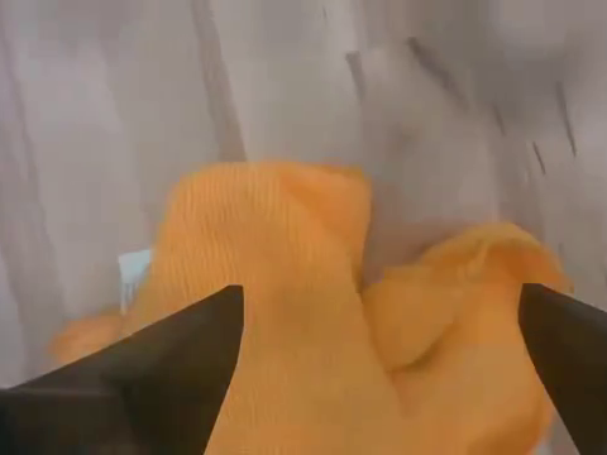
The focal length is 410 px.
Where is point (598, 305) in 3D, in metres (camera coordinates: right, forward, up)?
(0.116, 0.149, -0.031)

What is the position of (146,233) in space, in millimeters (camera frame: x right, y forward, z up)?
(-63, 173, -2)

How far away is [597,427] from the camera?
0.241 ft

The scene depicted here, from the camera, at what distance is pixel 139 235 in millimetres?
173

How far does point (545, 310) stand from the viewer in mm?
89

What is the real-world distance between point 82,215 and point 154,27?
80 millimetres

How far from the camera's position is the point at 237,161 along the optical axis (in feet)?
0.534

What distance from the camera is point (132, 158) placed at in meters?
0.170

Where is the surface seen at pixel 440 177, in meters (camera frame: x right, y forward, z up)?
(0.053, 0.154, 0.019)

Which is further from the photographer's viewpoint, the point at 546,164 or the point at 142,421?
the point at 546,164

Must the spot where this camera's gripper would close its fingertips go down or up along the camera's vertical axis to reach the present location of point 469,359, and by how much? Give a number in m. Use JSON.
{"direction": "down", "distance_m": 0.029}

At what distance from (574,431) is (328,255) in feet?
0.284

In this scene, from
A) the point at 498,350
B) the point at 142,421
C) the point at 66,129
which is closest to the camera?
the point at 142,421

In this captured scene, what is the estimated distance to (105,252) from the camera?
17.6 cm

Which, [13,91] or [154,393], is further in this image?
[13,91]

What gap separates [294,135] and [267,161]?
0.014 metres

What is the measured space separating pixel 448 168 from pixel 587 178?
53mm

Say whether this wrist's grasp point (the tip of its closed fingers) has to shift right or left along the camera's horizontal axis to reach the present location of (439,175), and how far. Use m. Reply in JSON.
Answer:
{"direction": "right", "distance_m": 0.032}

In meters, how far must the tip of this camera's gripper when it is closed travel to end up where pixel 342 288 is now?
0.038

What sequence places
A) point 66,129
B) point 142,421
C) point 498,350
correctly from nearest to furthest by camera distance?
point 142,421
point 498,350
point 66,129

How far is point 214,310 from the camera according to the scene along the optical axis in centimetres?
8.9

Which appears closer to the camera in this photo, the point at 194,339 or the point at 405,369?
the point at 194,339

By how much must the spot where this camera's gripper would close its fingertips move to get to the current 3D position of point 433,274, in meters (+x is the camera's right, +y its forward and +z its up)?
(0.026, 0.038, 0.002)

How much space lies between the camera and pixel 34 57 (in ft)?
0.562

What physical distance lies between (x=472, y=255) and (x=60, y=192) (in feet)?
0.539

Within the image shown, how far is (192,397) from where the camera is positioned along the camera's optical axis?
7.9 cm
